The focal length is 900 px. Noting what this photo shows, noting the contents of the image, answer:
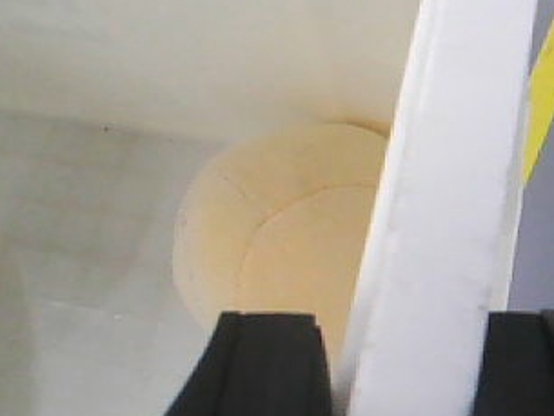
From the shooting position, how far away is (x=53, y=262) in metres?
0.382

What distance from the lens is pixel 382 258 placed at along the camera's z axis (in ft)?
0.358

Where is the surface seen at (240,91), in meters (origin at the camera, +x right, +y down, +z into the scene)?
(-0.013, -0.043, 0.334)

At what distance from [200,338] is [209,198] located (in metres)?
0.086

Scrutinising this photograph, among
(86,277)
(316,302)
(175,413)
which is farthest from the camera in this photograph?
(86,277)

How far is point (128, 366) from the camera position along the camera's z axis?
0.360 m

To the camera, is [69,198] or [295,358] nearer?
[295,358]

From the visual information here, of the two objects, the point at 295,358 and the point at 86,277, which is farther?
the point at 86,277

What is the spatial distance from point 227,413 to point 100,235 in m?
0.299

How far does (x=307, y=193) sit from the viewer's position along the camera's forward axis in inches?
11.18

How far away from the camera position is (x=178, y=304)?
0.366 meters

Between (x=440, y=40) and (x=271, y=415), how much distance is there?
0.051 meters

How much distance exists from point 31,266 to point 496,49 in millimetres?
304

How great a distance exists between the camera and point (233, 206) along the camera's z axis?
28.6 cm

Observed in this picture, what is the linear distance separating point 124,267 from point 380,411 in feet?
0.934

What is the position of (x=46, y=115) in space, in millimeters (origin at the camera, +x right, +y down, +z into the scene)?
(-100, -41, 409)

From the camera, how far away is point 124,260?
1.238 feet

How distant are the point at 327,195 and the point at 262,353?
0.183 meters

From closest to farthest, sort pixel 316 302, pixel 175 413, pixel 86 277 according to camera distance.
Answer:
pixel 175 413, pixel 316 302, pixel 86 277

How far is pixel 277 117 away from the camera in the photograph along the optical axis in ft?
1.138

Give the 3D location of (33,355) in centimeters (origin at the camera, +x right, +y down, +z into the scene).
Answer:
(-9.2, 5.6, 36.8)

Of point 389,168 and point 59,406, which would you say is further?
point 59,406

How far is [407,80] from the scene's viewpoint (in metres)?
0.119
